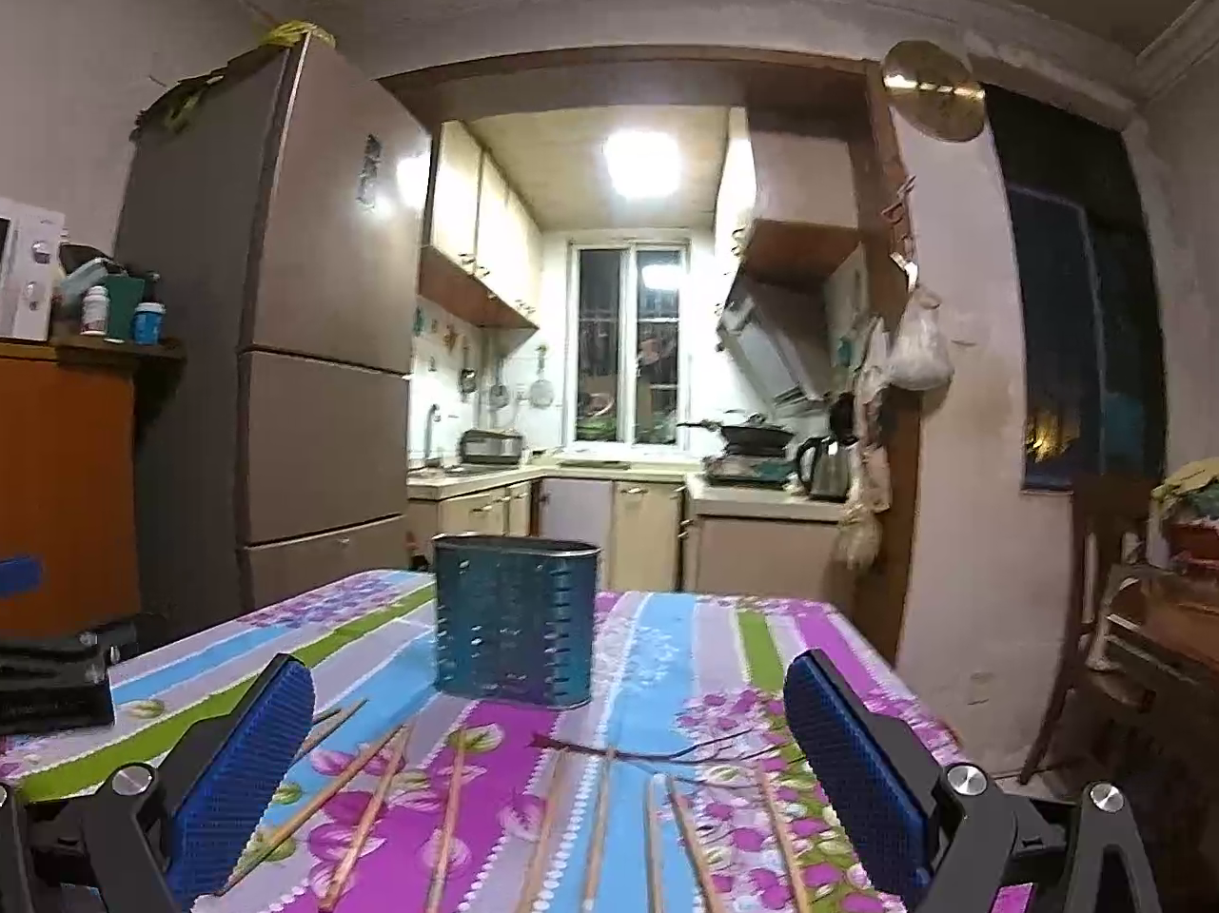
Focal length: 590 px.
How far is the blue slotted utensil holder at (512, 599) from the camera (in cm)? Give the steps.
True size ≈ 13.7 cm
Opposite edges: (437, 616), (593, 625)
Size in the image = √((593 - 437)² + (625 - 616)²) = 156 px
Depth = focal length × true size / size in the image = 590 × 13.7 / 156 = 51.8 cm
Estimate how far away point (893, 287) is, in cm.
130.6
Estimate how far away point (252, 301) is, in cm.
91.0
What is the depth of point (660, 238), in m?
3.50
